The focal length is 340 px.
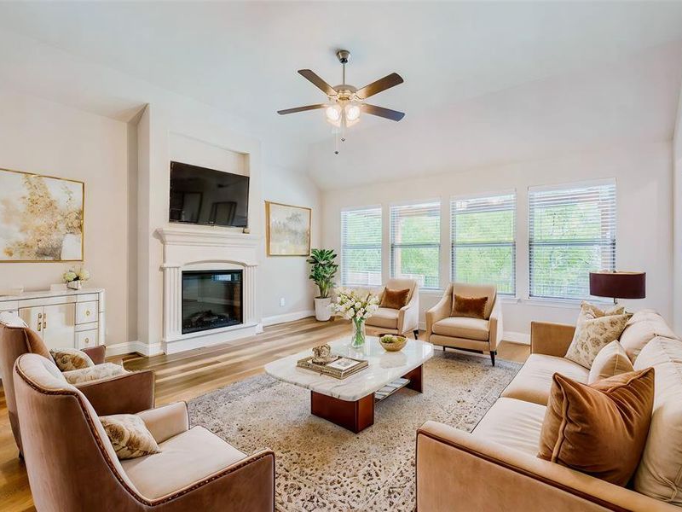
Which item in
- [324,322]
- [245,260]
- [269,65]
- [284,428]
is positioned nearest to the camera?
[284,428]

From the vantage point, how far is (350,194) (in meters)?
6.90

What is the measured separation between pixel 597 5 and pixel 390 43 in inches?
65.5

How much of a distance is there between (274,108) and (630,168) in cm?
463

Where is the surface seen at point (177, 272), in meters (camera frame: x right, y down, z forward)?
(-2.20, 0.22, 4.46)

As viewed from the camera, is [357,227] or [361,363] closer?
[361,363]

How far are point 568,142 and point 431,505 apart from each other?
15.8 ft

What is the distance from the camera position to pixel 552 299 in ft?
15.9

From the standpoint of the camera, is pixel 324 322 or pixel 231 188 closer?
pixel 231 188

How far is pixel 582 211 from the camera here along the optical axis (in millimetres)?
4667

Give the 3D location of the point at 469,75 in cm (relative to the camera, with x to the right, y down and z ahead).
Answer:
(143, -202, 384)

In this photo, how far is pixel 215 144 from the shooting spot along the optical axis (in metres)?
4.92

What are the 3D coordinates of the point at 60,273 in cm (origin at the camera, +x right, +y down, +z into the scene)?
(-330, 20, 384)

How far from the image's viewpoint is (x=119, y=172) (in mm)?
4343

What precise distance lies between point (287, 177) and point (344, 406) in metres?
4.94

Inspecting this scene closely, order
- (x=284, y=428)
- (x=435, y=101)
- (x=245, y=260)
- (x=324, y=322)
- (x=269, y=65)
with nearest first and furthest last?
(x=284, y=428), (x=269, y=65), (x=435, y=101), (x=245, y=260), (x=324, y=322)

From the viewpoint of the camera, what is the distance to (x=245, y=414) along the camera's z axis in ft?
8.91

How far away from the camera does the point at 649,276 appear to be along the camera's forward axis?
13.8 feet

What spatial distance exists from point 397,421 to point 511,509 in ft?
5.18

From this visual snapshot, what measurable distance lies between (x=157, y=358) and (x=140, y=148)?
2.72 meters

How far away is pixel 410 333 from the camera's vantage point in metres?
5.34

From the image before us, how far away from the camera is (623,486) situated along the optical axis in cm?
112

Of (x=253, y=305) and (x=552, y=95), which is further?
(x=253, y=305)
